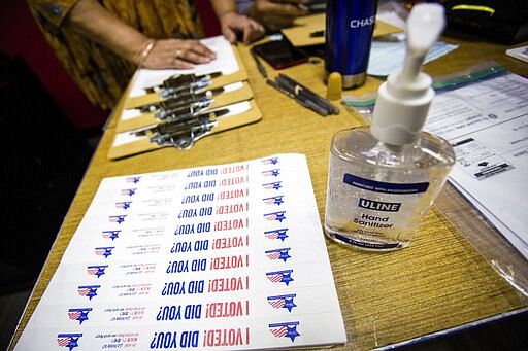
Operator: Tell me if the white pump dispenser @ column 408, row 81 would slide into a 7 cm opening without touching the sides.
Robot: yep
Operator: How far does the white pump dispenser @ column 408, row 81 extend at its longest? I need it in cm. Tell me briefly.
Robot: Roughly 10.0 cm.
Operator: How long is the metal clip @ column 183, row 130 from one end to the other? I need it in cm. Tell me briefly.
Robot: About 13.0 cm, I think.
